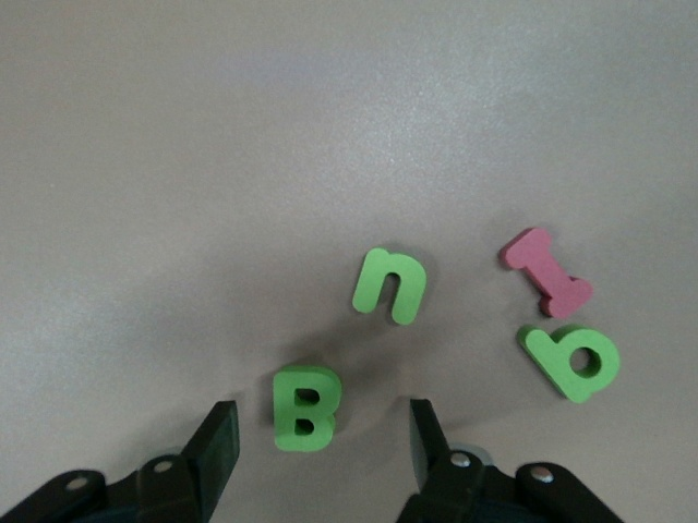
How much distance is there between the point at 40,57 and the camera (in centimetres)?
15.2

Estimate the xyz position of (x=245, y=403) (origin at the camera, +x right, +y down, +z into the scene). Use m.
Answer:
(-0.041, 0.054, 0.162)

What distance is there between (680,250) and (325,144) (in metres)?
0.13

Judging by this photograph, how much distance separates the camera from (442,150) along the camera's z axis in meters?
0.15

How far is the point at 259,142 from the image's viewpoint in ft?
0.50

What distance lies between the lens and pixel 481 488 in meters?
0.10

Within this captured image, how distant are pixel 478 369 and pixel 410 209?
65 millimetres

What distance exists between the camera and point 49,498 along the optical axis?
0.10 meters

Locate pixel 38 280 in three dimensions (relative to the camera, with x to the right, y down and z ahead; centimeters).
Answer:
(-12.0, 0.7, 16.1)

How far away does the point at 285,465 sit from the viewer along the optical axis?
0.16 meters

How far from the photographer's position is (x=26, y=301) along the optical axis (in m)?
0.16

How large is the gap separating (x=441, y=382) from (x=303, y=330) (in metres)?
0.06

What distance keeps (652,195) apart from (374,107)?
103mm

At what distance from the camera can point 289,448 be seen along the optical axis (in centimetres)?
15.7

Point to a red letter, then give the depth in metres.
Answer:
[546,272], 0.145 metres
